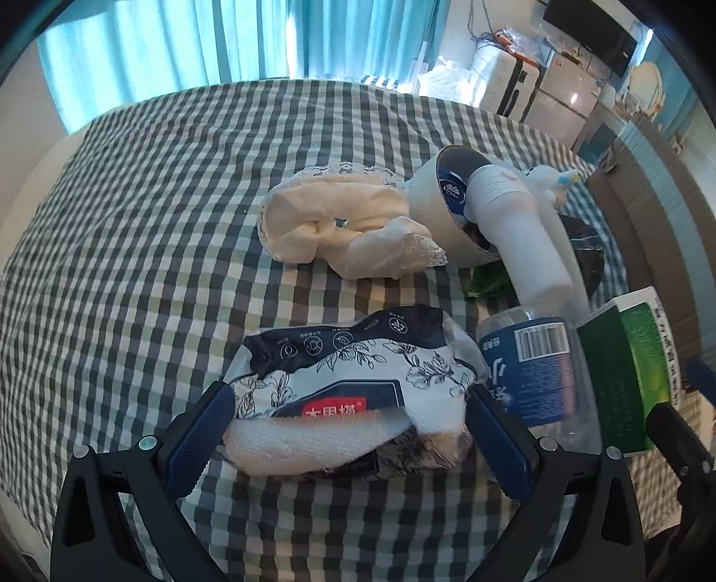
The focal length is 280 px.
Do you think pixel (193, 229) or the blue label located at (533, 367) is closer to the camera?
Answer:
The blue label located at (533, 367) is closer to the camera.
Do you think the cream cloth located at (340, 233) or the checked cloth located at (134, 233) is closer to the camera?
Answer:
The cream cloth is closer to the camera.
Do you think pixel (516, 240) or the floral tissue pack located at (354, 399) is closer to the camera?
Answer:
The floral tissue pack located at (354, 399) is closer to the camera.
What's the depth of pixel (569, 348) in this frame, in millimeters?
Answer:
100 millimeters or so.
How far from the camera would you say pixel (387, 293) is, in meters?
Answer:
That's 0.164 meters.
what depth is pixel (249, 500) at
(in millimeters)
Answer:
113 millimeters or so.
